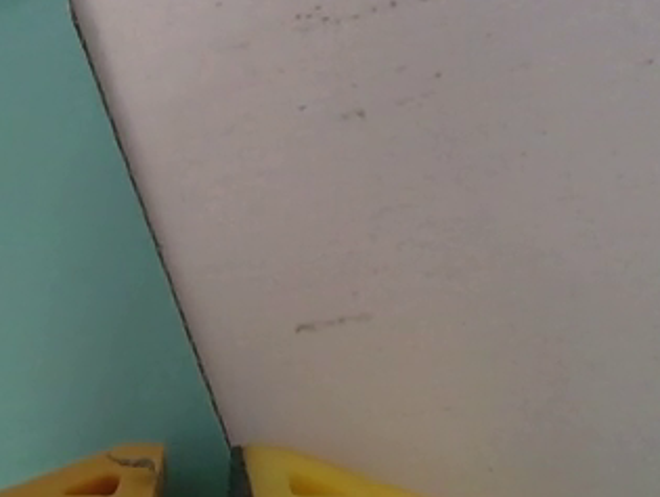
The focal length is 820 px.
Query: Please report the distance between the lens and point column 30, row 223. Use mm.
Result: It's about 91 mm away.
Query: Please report the distance between the lens and point column 420, row 128. Use mm.
Result: It's about 85 mm away.
Query: Please report the distance between the lens and point column 493, row 254. Use mm.
Result: It's about 87 mm away.
Query: Please report the distance between the lens and point column 84, row 24. Use mm.
Result: It's about 87 mm away.
Query: Please report the distance between the lens and point column 124, row 380. Use mm.
Result: It's about 93 mm away.
Query: Please report the distance between the lens and point column 529, row 261. Use mm.
Result: It's about 87 mm away.
Query: Kindly provide the distance between point column 30, row 223 and point column 84, row 24. Use mm.
Result: 24 mm
